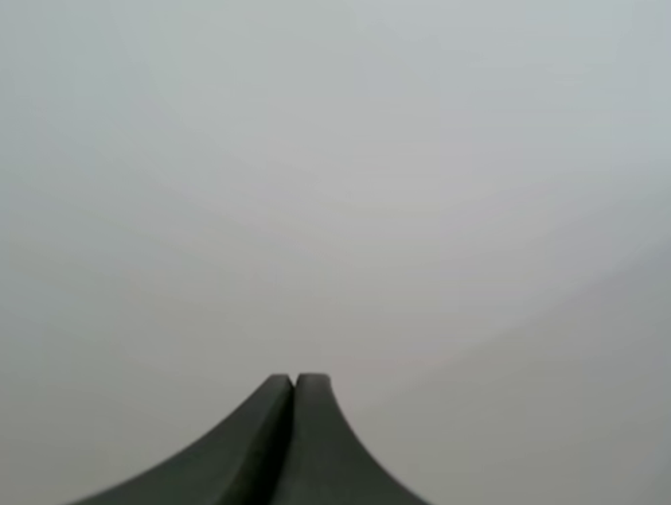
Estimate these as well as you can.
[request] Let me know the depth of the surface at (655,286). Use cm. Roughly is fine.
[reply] Roughly 45 centimetres from the viewpoint.
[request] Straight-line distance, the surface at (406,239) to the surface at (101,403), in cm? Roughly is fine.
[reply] About 28 centimetres, straight-line.
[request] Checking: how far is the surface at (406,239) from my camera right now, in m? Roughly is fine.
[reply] Estimated at 0.45 metres.
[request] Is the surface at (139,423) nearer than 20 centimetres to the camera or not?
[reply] No.
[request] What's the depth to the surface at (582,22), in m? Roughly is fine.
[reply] The surface at (582,22) sits about 0.49 metres away.
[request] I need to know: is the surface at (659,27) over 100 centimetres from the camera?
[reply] No.
